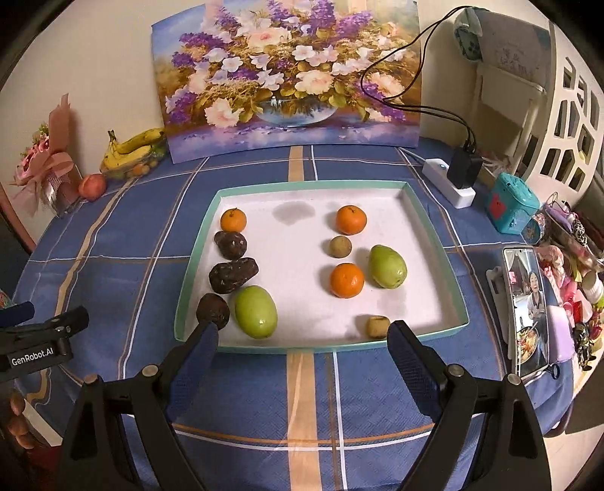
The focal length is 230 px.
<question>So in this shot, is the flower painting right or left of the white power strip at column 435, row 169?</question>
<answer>left</answer>
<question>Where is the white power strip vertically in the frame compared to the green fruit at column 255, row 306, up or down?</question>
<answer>up</answer>
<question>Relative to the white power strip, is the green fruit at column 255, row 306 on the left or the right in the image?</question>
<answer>left</answer>
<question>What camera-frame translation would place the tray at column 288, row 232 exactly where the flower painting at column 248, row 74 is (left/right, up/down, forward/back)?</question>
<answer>9.0 centimetres left, 34.0 centimetres up, 5.2 centimetres forward</answer>
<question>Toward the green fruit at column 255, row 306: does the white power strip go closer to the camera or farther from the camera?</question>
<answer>closer</answer>
